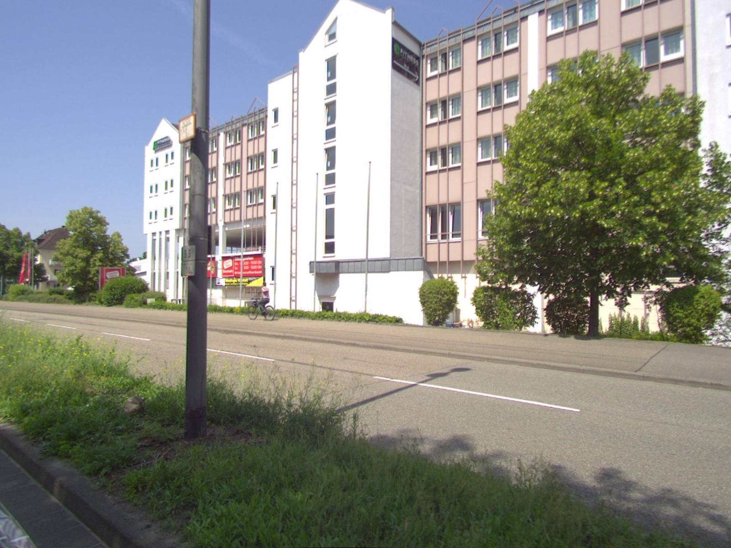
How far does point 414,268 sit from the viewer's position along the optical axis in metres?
24.9

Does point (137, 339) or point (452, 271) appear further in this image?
point (452, 271)

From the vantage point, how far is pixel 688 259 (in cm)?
1310

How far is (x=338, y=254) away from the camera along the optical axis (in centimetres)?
2845

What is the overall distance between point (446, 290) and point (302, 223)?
15432mm

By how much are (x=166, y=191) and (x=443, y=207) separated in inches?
1299

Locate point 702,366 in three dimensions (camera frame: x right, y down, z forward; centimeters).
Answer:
(682, 183, 958)

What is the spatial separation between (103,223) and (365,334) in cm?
3905

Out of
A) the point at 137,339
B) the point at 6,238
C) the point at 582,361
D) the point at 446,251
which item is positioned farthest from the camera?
the point at 6,238

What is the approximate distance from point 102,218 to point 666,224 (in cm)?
4639

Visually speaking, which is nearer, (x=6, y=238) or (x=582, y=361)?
(x=582, y=361)

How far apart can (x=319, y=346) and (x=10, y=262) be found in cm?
6686

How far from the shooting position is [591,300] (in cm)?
1533

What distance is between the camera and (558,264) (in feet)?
47.7

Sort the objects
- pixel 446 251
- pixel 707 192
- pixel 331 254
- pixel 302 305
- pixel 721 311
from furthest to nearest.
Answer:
pixel 331 254, pixel 302 305, pixel 446 251, pixel 721 311, pixel 707 192

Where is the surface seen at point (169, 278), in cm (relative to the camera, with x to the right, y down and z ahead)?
(-2059, 49, 4694)

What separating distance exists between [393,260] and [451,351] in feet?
47.3

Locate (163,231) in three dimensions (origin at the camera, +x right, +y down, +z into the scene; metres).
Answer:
(-21.74, -4.47, 48.06)

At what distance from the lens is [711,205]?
511 inches

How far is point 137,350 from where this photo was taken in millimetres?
11353

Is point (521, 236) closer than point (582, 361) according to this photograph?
No

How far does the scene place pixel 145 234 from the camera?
50627 millimetres

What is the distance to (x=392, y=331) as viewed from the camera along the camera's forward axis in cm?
1642
